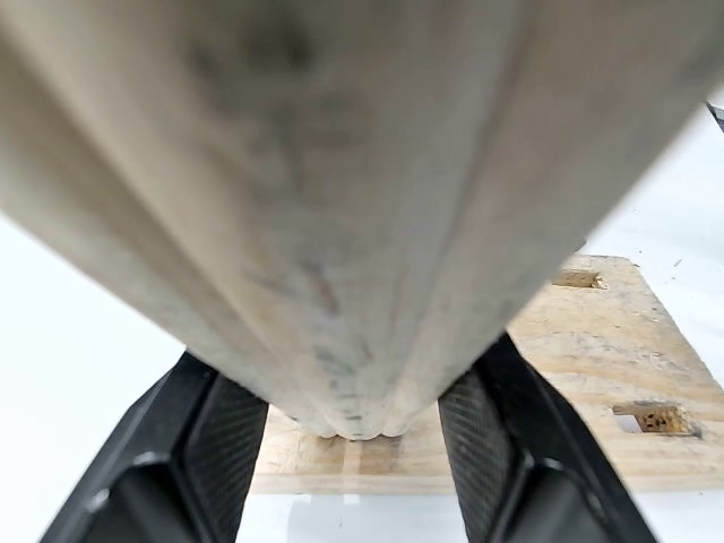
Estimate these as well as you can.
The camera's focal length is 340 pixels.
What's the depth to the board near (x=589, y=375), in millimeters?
The depth is 140 mm.
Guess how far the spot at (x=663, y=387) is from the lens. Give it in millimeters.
It's 138 mm away.
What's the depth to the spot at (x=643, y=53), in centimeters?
It's roughly 2.5 cm from the lens.
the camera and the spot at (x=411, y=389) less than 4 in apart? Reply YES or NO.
YES.
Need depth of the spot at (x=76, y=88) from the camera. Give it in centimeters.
Depth: 2.5 cm.
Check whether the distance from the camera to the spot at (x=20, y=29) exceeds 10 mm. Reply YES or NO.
YES.
